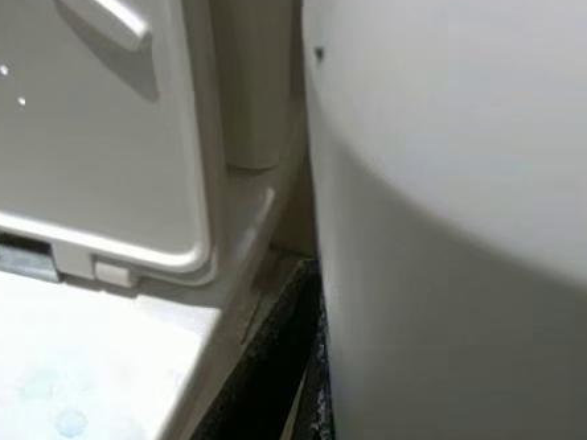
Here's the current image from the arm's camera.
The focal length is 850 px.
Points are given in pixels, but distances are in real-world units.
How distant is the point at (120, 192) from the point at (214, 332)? 10.0 cm
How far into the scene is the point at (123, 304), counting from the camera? 49.0 cm
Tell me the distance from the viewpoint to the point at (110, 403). 45.7 cm
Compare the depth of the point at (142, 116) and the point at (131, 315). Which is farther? the point at (131, 315)
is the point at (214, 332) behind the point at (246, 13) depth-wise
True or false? true
